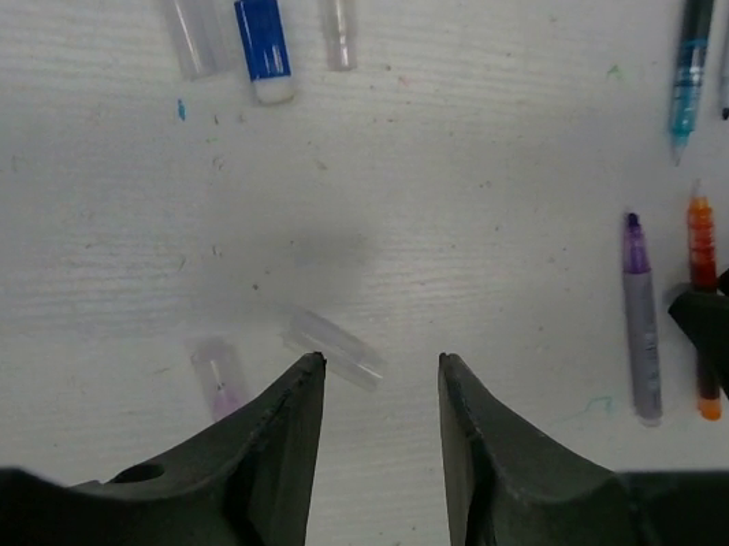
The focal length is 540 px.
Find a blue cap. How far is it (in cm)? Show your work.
Location: (261, 29)
Opposite edges: (241, 36), (283, 27)
Size in the image = sqrt((283 - 241)^2 + (36 - 27)^2) = 43 px
True size ≈ 1.3 cm
Distance from the camera = focal length * true size / size in the image = 540 * 1.3 / 43 = 16.3 cm
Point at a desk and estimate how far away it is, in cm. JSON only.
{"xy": [446, 212], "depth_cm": 20.3}
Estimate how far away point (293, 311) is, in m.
0.198
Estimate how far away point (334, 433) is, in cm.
21.7
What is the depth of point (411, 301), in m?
0.210
